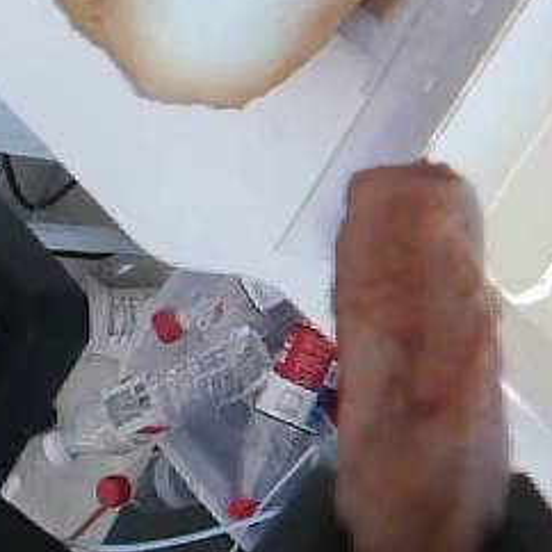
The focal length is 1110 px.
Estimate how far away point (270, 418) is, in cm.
114.9
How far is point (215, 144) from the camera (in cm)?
36.1
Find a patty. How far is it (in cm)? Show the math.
Position in the image: (416, 352)
Endpoints: (348, 531), (493, 529)
Size in the image = √((493 - 348)² + (531 - 529)²) = 145 px
True size ≈ 1.3 cm
Depth = focal length × true size / size in the image = 1110 × 1.3 / 145 = 10.0 cm
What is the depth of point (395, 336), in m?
0.103
